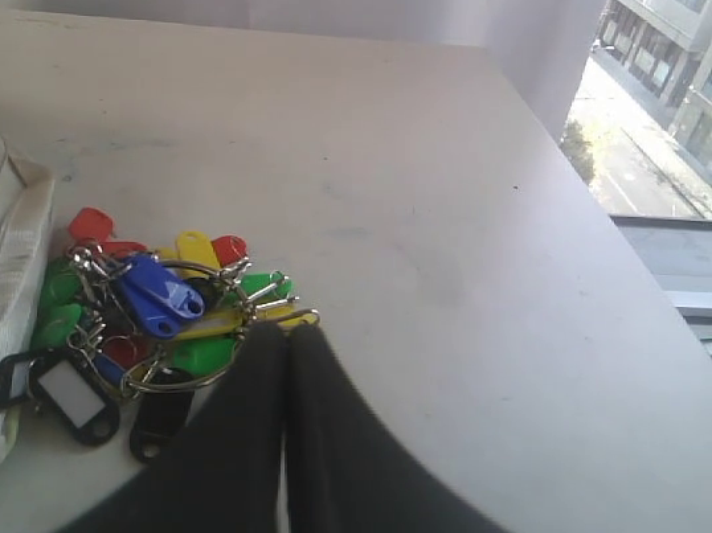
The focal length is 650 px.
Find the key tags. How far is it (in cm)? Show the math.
Pixel: (150, 306)
Edges: (130, 270), (183, 323)
Apparent size = sqrt((183 - 130)^2 + (323 - 270)^2) = 75 px
Physical size ≈ 3.9 cm
Distance = focal length * physical size / apparent size = 650 * 3.9 / 75 = 33.8 cm
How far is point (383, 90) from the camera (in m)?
0.619
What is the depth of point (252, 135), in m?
0.525
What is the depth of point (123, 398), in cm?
30.7
